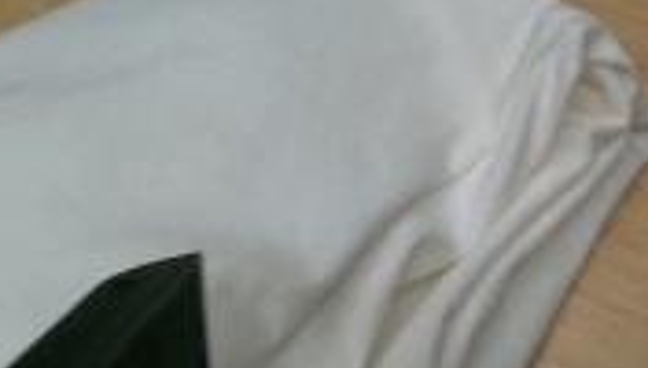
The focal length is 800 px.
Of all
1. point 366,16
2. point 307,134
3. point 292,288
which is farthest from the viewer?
point 366,16

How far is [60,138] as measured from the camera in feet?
0.526

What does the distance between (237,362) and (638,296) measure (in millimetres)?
85

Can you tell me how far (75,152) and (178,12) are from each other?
0.169 ft

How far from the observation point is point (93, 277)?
13.6 centimetres

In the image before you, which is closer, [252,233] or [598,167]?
[252,233]

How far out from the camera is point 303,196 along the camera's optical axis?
0.500ft

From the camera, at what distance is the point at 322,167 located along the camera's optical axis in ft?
0.518

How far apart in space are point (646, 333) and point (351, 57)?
8.5 centimetres

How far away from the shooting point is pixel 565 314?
0.159 metres

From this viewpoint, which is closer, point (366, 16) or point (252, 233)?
point (252, 233)

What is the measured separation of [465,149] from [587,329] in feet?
0.147

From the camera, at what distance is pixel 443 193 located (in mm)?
160

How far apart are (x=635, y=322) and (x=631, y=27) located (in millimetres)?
105

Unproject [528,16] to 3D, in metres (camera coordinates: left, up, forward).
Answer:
(-0.047, 0.038, 0.181)

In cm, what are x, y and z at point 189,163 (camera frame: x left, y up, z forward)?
(2.4, 0.3, 15.5)

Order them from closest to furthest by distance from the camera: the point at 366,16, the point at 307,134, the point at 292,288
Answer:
1. the point at 292,288
2. the point at 307,134
3. the point at 366,16

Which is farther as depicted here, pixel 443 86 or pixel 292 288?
pixel 443 86

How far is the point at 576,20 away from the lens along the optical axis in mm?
175

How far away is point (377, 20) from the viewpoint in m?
0.186

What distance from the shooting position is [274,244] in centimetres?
14.5

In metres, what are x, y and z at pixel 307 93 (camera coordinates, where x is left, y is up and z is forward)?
(0.003, 0.018, 0.169)

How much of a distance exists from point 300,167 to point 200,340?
68mm
